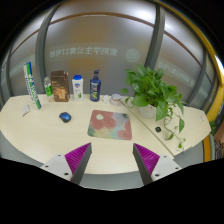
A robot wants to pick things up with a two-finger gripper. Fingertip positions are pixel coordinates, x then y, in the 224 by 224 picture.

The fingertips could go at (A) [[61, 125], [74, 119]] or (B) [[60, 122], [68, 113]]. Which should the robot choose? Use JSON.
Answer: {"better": "B", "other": "slips"}

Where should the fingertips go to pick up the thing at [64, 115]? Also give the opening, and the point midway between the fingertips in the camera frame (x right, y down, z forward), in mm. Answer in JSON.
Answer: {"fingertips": [[58, 120], [70, 114]], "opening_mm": 89, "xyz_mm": [-301, 36, 500]}

